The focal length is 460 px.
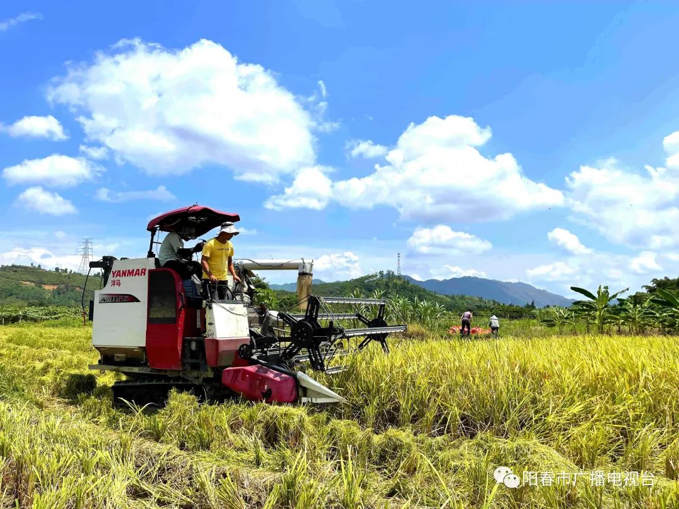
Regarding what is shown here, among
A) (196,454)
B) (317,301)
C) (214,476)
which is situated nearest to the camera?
(214,476)

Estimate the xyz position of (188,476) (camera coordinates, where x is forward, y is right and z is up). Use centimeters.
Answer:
(356, -116, -171)

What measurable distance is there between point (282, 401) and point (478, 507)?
2.75 m

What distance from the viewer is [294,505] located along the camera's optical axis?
2.95 metres

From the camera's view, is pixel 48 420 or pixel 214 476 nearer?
pixel 214 476

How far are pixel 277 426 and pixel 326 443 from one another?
0.59m

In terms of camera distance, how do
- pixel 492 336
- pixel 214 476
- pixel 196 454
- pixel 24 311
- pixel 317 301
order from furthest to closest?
1. pixel 24 311
2. pixel 492 336
3. pixel 317 301
4. pixel 196 454
5. pixel 214 476

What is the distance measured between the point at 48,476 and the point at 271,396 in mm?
2493

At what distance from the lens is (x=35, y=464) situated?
334cm

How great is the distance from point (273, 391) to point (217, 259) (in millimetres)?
2192

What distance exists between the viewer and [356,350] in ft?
22.5

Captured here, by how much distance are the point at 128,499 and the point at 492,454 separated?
2690 millimetres

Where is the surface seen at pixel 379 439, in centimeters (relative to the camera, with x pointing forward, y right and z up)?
(418, 36, -168)

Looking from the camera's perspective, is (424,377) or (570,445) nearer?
(570,445)

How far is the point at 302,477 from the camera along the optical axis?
3158mm

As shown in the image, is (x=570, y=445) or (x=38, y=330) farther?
(x=38, y=330)

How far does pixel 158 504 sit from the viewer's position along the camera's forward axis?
322cm

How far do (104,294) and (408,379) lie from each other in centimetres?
472

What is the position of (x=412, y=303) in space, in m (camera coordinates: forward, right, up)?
(25.89, 4.07, -2.73)

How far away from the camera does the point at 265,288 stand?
2391cm

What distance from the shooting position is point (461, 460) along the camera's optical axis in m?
3.73

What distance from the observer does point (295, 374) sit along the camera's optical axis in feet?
17.7

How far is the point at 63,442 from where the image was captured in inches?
156
